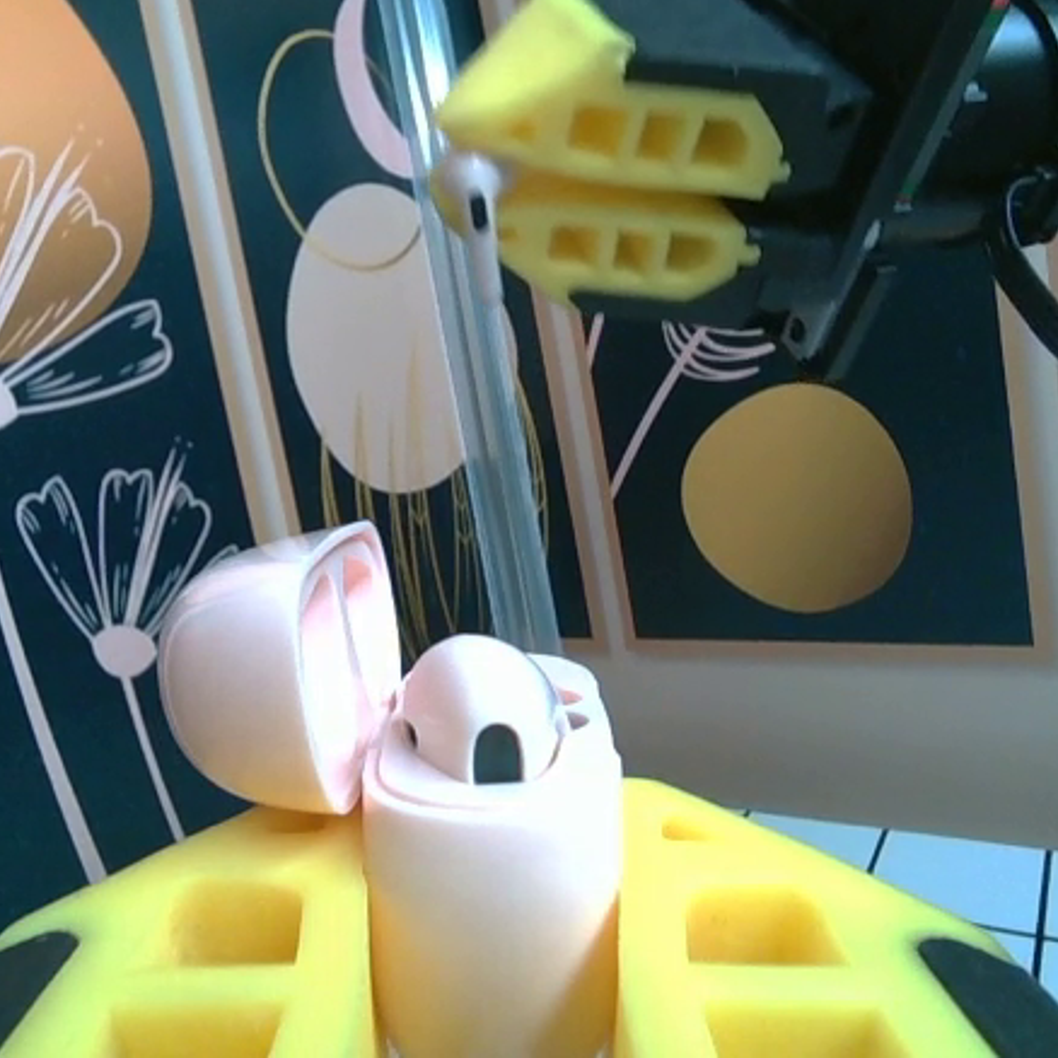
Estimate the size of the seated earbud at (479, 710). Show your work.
Real size: about 1.3 cm
Edge pixels: (409, 675), (556, 749)
Size in pixels = sqrt((556 - 409)^2 + (749 - 675)^2) = 165 px
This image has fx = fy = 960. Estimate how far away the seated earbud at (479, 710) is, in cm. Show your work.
Depth = focal length * real size / size in pixels = 960 * 1.3 / 165 = 7.6 cm
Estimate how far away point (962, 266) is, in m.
0.637
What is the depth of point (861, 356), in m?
0.686
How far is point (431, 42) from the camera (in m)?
0.794
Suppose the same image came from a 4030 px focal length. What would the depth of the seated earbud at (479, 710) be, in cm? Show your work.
Depth = focal length * real size / size in pixels = 4030 * 1.3 / 165 = 31.8 cm
